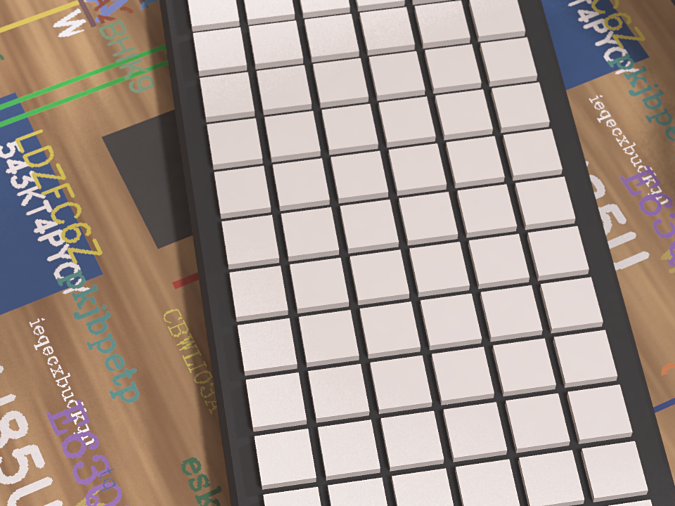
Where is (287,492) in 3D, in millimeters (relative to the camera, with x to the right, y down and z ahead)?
(-14, 70, 549)

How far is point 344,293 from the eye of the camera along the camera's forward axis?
0.584 metres

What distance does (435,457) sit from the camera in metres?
0.555

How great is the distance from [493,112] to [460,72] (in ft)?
0.060

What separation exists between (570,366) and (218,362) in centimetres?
10.7

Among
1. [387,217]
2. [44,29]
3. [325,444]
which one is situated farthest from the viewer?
[44,29]

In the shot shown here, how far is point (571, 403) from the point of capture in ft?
1.852

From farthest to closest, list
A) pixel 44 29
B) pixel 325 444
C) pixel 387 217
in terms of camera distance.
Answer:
pixel 44 29 → pixel 387 217 → pixel 325 444

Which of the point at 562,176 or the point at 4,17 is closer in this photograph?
the point at 562,176

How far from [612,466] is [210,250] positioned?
0.142 metres

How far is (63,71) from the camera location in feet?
2.126

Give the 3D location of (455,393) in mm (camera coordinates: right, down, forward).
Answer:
(36, 42, 566)

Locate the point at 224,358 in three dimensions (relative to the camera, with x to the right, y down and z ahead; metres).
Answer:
(-0.034, 0.032, 0.575)

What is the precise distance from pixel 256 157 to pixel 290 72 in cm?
3.6

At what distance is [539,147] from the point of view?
61.2cm

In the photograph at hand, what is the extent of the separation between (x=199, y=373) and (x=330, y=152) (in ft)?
0.279

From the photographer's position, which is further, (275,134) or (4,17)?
(4,17)

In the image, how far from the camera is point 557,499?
54.8 cm

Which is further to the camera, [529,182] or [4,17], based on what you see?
[4,17]

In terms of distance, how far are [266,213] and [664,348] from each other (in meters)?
0.133

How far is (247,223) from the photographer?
596 millimetres

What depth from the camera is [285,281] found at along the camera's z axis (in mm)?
589

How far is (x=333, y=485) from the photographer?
55.0 cm
